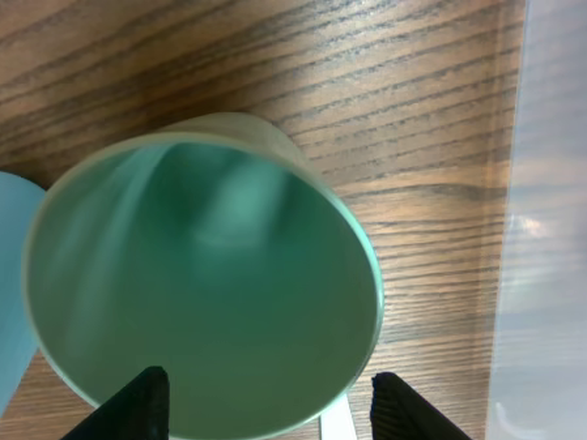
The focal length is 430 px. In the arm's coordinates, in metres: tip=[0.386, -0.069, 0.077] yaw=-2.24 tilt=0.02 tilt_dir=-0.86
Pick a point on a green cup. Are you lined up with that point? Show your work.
Green cup: pixel (200, 269)
Going straight down, the gripper lands at: (270, 253)
Error right in the image: about -0.025 m
Error up in the image: about -0.005 m
Image right, in the arm's axes = (cos(yaw), sin(yaw)) = (cos(-2.24), sin(-2.24)) = (-0.620, -0.784)
Image up, in the arm's axes = (-sin(yaw), cos(yaw)) = (0.784, -0.620)
Move = error right * image right + error up * image up = -0.025 * (-0.620, -0.784) + (-0.005) * (0.784, -0.620) = (0.012, 0.023) m
New position = tip + move = (0.386, -0.069) + (0.012, 0.023) = (0.398, -0.046) m
Distance to move = sqrt(0.012^2 + 0.023^2) = 0.026 m
Lined up (within 0.02 m)? 0.026 >= 0.02, so no
